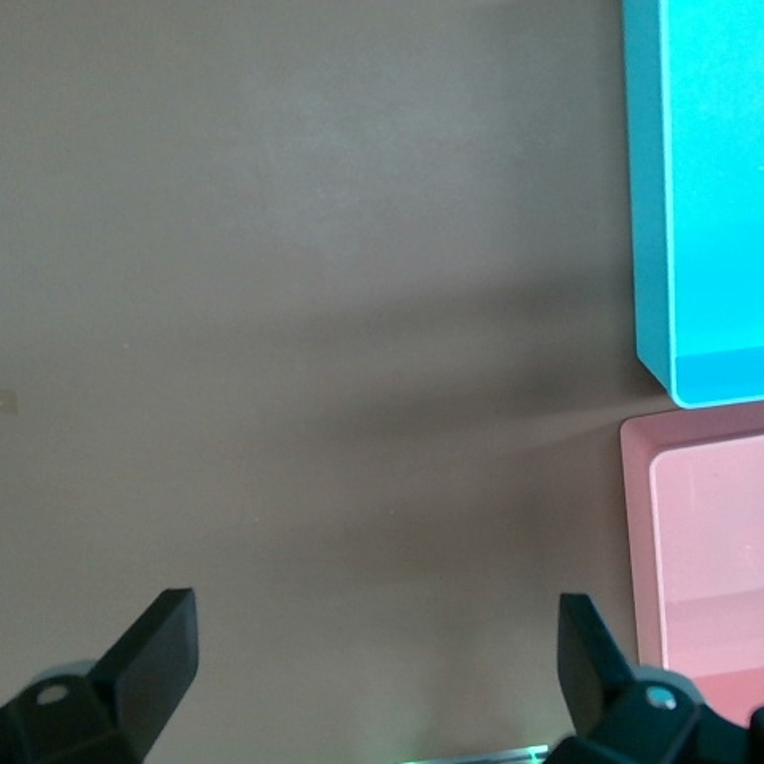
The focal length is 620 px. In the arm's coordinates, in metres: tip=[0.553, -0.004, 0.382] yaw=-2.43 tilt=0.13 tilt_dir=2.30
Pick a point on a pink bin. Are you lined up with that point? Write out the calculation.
Pink bin: at (640, 549)
Where the gripper would land: (405, 344)
Offset right in the image ≈ 0.205 m
Offset up in the image ≈ -0.180 m
Image right, in the arm's axes = (cos(yaw), sin(yaw)) = (cos(-2.43), sin(-2.43)) = (-0.757, -0.653)
Image up, in the arm's axes = (-sin(yaw), cos(yaw)) = (0.653, -0.757)
Move = offset right · image right + offset up · image up = 0.205 · (-0.757, -0.653) + (-0.180) · (0.653, -0.757) = (-0.273, 0.002) m
New position = tip + move = (0.553, -0.004) + (-0.273, 0.002) = (0.280, -0.002) m
Distance to move = √((-0.273)² + 0.002²) = 0.273 m
Lined up (within 0.02 m)? 0.273 ≥ 0.02, so no
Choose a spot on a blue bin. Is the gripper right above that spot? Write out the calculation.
Blue bin: at (648, 207)
Where the gripper would land: (405, 344)
Offset right in the image ≈ 0.184 m
Offset up in the image ≈ 0.111 m
Image right, in the arm's axes = (cos(yaw), sin(yaw)) = (cos(-2.43), sin(-2.43)) = (-0.757, -0.653)
Image up, in the arm's axes = (-sin(yaw), cos(yaw)) = (0.653, -0.757)
Move = offset right · image right + offset up · image up = 0.184 · (-0.757, -0.653) + 0.111 · (0.653, -0.757) = (-0.067, -0.204) m
New position = tip + move = (0.553, -0.004) + (-0.067, -0.204) = (0.486, -0.208) m
Distance to move = √((-0.067)² + (-0.204)²) = 0.215 m
Lined up (within 0.02 m)? 0.215 ≥ 0.02, so no
